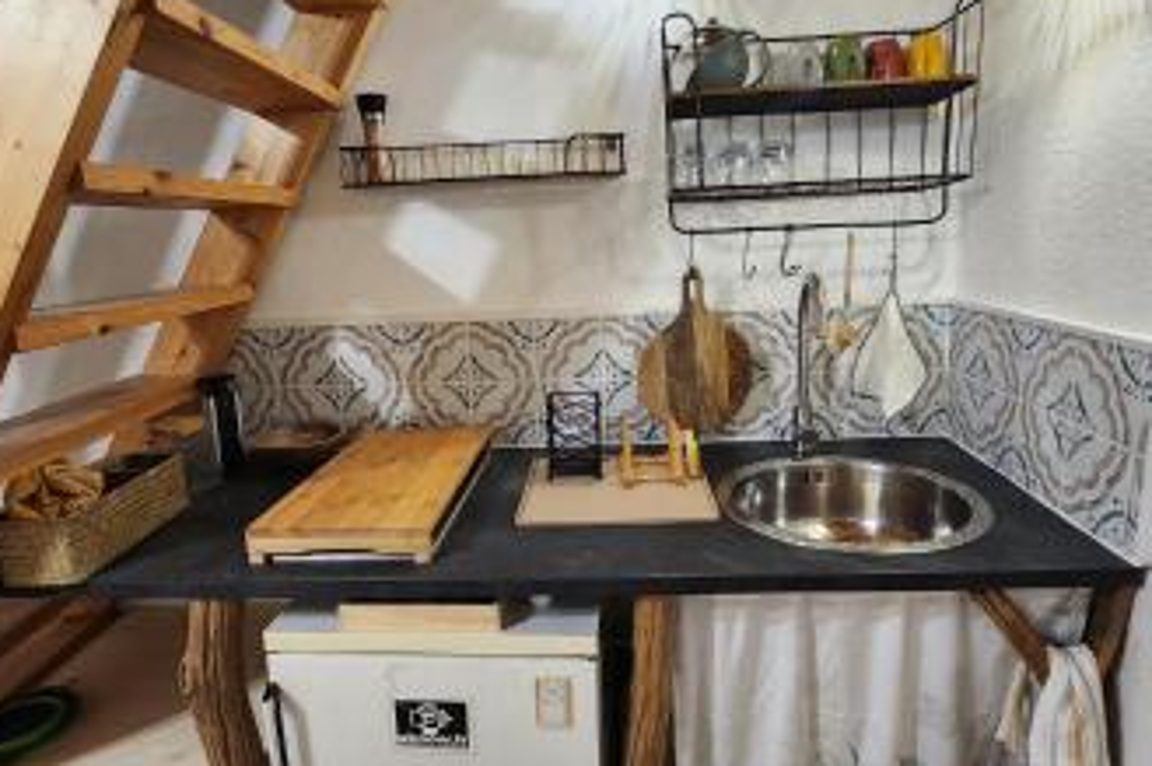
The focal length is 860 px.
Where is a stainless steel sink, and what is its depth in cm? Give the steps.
Position in the image: (856, 505)
Edge pixels: (719, 494), (992, 515)
Size in the image = √((992 − 719)² + (515 − 494)²) = 274 px
Real size ≈ 46.1 cm
Distance from the camera = focal length × real size / size in the image = 860 × 46.1 / 274 = 144.7 cm
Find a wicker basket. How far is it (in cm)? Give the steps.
Position in the image: (96, 526)
Edge pixels: (1, 575), (183, 473)
Size in the image = √((183 − 1)² + (575 − 473)²) = 209 px
Real size ≈ 27.8 cm
Distance from the camera = focal length × real size / size in the image = 860 × 27.8 / 209 = 114.4 cm
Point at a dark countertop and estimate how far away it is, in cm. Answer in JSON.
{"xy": [614, 554], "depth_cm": 114.2}
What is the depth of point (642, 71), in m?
1.450
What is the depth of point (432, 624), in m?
1.104
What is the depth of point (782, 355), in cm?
151.9
